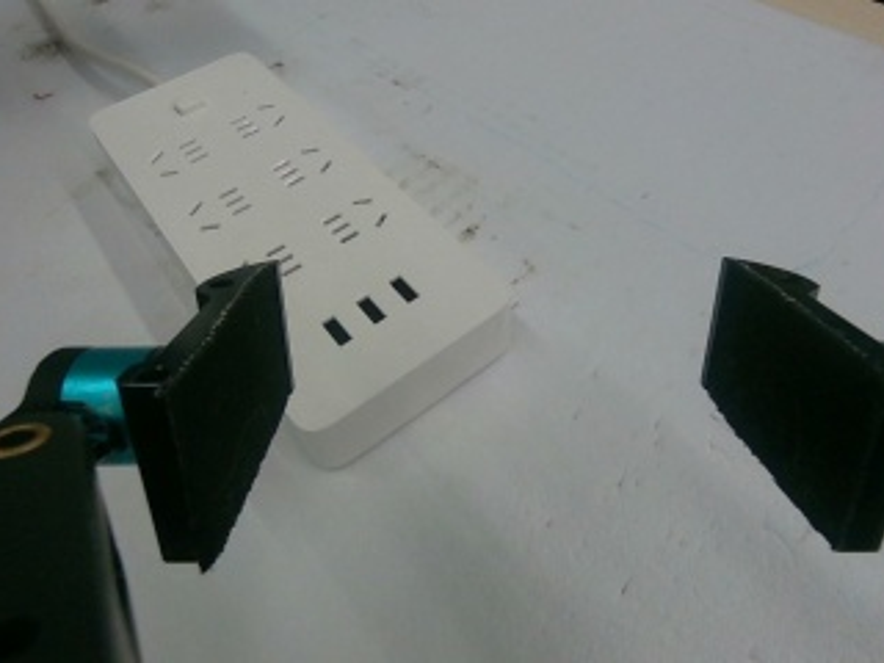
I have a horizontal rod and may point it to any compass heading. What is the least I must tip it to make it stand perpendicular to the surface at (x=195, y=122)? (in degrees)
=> 88
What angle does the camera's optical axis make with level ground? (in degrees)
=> 55
